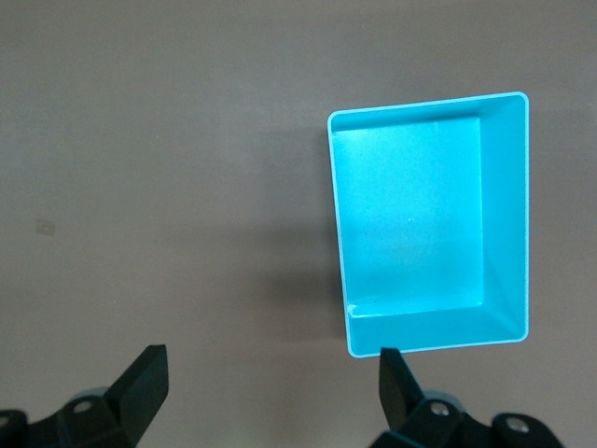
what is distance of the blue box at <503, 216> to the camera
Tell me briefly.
Roughly 49.3 centimetres from the viewpoint.

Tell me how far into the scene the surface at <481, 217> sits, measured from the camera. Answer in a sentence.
That's 54.7 centimetres.

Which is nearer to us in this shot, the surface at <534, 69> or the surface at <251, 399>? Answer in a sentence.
The surface at <534, 69> is the nearer one.

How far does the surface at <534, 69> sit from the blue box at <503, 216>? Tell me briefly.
Estimated: 21.9 centimetres.

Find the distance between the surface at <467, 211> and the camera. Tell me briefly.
54.6 centimetres or so.

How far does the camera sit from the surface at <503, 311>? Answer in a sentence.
I'd say 51.9 centimetres.

